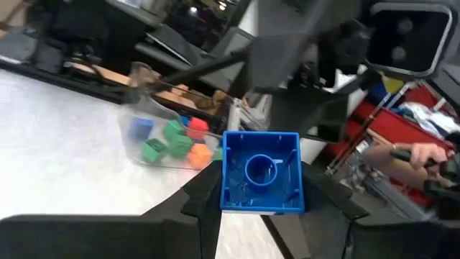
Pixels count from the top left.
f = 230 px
- Of the green block @ x=154, y=148 and the small blue block @ x=262, y=188, is the small blue block @ x=262, y=188 the one that isn't nearer the camera?
- no
- Which object has less sideways clearance from the picture's right border, the green block @ x=154, y=148 or the small blue block @ x=262, y=188?
- the small blue block
- If the small green cube @ x=181, y=143 and the small blue block @ x=262, y=188 were both pushed leftward across the camera's view, which of the small blue block @ x=262, y=188 or the small green cube @ x=181, y=143 would be in the lead?
- the small green cube
